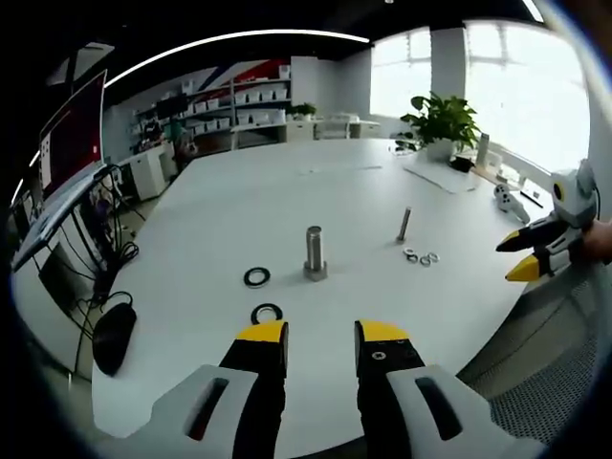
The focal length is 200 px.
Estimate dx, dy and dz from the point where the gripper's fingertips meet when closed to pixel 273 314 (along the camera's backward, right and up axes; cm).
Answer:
(-8.7, -4.7, -4.1)

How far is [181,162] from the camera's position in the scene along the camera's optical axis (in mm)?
3070

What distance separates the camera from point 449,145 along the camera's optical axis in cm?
77.6

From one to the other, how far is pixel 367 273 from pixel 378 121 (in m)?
4.126

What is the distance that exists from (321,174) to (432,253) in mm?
395

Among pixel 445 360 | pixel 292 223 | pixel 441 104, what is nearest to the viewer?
pixel 445 360

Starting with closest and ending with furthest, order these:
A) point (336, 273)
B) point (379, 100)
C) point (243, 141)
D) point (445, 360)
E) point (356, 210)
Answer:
1. point (445, 360)
2. point (336, 273)
3. point (356, 210)
4. point (379, 100)
5. point (243, 141)

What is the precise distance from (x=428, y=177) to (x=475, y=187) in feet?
0.685

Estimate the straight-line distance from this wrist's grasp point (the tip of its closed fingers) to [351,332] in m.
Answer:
0.095

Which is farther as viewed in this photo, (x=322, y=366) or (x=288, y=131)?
(x=288, y=131)

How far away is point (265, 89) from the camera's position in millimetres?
4083

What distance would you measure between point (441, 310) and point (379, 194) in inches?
12.71

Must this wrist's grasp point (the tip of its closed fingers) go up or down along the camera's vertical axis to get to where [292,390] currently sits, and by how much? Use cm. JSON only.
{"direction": "down", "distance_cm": 9.2}

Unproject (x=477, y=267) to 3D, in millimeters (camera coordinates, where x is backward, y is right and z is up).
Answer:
(-255, 265, -58)

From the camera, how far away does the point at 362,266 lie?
272 millimetres

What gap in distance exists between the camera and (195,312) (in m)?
0.204

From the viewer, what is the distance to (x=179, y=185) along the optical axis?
58.2 centimetres

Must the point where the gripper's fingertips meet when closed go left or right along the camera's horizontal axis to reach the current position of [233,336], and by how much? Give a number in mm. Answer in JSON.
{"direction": "left", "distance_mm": 87}

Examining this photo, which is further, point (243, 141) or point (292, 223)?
point (243, 141)

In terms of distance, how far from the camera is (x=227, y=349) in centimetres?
17.0

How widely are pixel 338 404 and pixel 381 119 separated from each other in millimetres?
4268

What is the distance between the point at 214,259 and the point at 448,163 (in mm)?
1043

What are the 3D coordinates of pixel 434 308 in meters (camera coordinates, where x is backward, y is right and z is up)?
(-0.206, 0.143, -0.093)

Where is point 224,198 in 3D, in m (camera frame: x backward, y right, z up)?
(-0.461, -0.232, 0.084)

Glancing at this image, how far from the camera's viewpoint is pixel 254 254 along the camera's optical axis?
0.293 m

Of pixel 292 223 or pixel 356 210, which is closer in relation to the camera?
pixel 292 223

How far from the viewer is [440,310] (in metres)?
0.203
